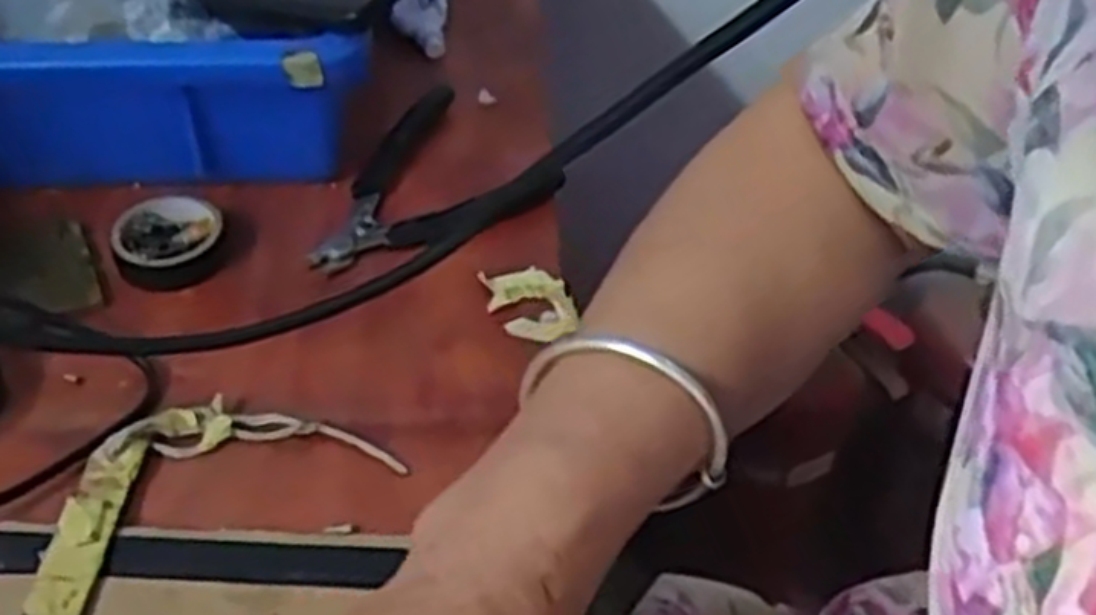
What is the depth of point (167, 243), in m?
0.49
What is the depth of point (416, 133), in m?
0.52
